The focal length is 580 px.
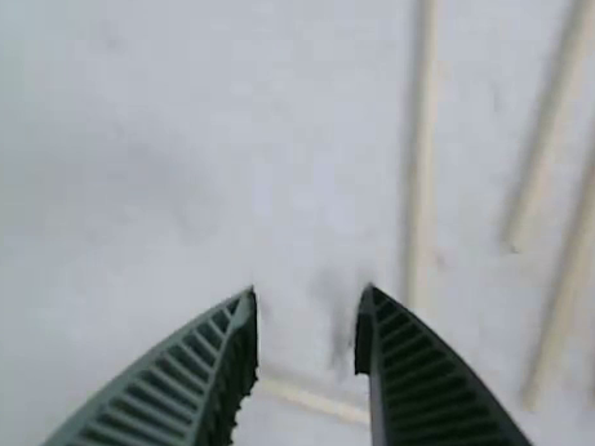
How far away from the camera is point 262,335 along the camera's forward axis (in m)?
0.203

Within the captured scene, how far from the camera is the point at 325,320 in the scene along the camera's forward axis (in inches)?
7.86

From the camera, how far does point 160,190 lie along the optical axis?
19.0cm

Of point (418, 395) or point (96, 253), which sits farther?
point (96, 253)

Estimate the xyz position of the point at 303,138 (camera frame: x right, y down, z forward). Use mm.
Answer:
(2, -27, 182)

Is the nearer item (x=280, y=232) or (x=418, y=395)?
(x=418, y=395)

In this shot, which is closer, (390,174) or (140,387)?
(140,387)

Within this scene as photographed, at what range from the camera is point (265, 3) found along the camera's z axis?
17.2cm

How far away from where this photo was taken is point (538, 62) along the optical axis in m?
0.172

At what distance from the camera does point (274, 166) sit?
185 millimetres

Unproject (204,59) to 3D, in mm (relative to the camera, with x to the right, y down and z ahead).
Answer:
(-29, -50, 177)

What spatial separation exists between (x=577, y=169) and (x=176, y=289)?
135mm

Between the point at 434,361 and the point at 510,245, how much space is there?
0.094m

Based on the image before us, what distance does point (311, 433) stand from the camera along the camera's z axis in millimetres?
213

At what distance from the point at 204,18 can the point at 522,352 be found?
149 mm

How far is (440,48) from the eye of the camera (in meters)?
0.173

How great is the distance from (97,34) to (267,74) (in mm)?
53

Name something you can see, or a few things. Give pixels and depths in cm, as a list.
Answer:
- stray stick (430, 88): 17.6 cm
